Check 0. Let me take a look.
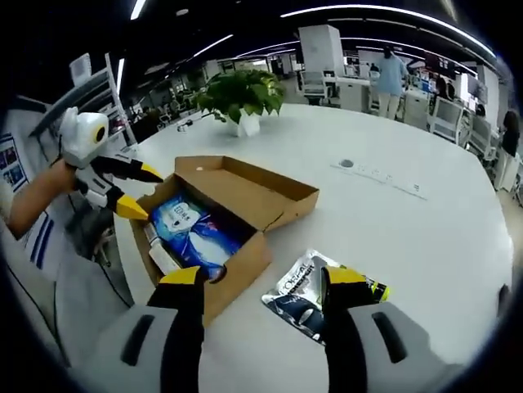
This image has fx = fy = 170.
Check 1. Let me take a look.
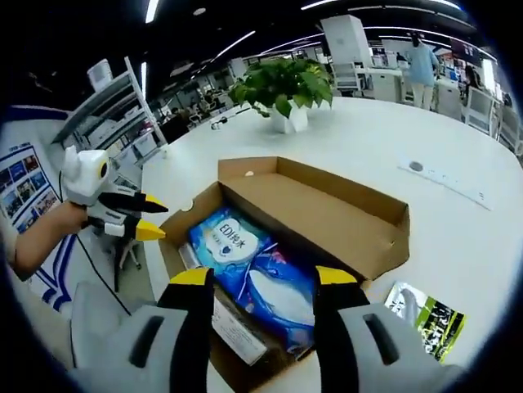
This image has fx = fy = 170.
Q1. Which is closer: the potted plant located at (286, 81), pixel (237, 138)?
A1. potted plant located at (286, 81)

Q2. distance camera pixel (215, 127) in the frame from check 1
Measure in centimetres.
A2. 105.6

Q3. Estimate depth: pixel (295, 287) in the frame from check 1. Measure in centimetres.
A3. 17.2

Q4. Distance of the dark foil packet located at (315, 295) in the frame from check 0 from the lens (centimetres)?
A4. 20.8

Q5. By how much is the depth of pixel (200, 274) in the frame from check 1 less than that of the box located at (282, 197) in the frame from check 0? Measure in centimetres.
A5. 26.2

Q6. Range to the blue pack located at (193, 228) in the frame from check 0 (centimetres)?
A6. 28.4

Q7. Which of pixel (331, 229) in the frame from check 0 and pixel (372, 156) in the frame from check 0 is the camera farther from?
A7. pixel (372, 156) in the frame from check 0

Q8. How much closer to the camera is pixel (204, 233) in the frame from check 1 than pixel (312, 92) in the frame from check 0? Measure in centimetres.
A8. 240.7

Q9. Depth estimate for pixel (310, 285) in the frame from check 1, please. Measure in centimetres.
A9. 17.2

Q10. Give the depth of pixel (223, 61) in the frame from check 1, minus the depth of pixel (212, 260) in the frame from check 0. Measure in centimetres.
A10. 467.3

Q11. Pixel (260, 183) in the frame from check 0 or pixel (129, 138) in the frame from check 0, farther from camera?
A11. pixel (129, 138) in the frame from check 0

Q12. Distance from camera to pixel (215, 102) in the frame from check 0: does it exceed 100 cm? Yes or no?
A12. no

